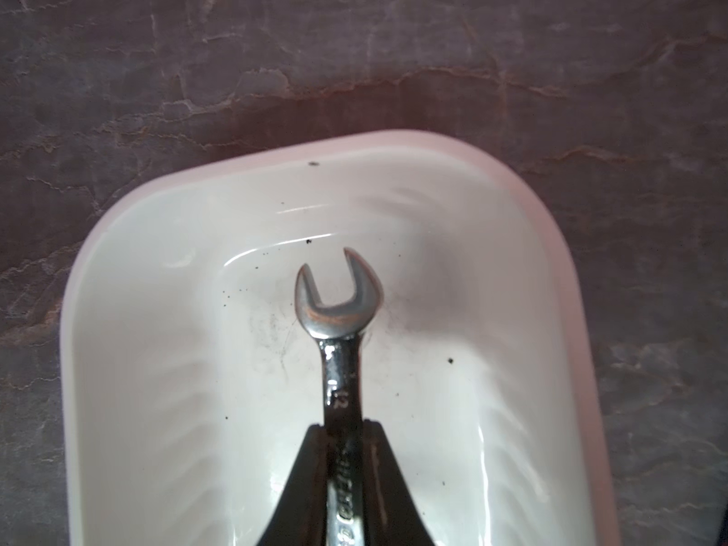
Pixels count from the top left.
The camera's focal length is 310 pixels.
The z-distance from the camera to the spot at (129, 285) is 11.9 cm.
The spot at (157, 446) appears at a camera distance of 12.8 cm.
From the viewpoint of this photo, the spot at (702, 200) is 14.6 cm away.
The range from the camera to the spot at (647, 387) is 14.5 cm.
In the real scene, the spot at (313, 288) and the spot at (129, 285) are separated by 8.3 cm, point to point.
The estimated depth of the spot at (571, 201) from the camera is 15.1 cm.
